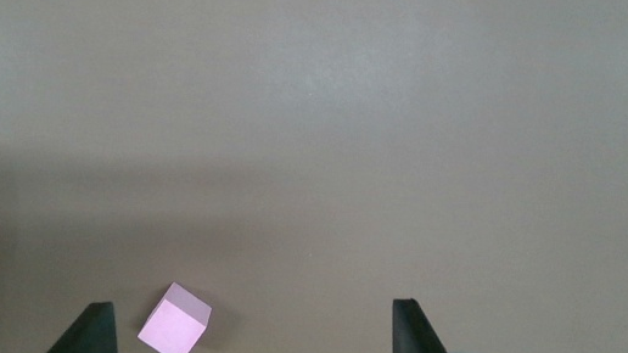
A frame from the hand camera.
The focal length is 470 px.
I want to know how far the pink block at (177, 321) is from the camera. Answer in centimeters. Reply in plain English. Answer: The distance between the lens and the pink block at (177, 321) is 57.1 centimeters.
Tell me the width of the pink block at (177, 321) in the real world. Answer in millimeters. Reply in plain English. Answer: The real-world width of the pink block at (177, 321) is close to 64 millimeters.
